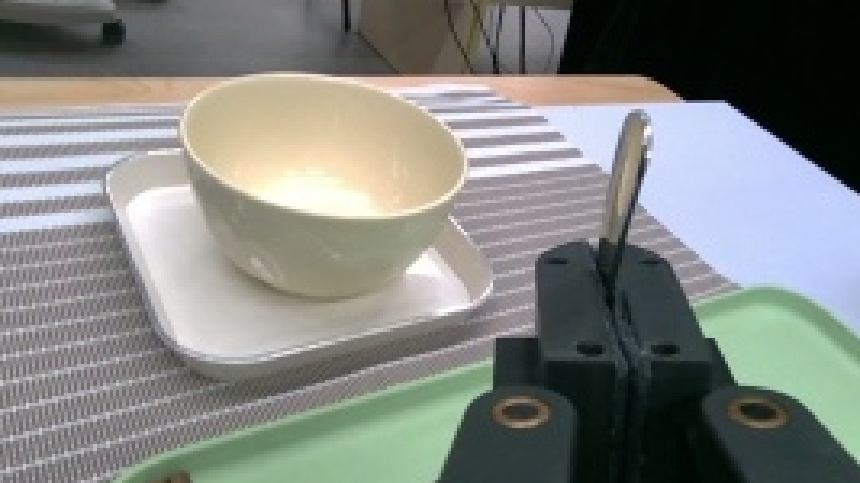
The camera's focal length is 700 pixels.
Query: What is the distance between the camera and the bowl located at [326, 169] (metres)? No need to be exact. Tell me briefly.
Result: 0.35 metres or so.
Query: will need to grip the bowl located at [326, 169], how wide is it
I need it in metres. No need to be exact. Tell me briefly.
Result: I'd say 0.11 metres.
Query: Calculate the distance from the bowl located at [326, 169] to the tray located at [243, 330]. I need it in metres. No need to be exact. Tell me briefly.
Result: Just about 0.10 metres.
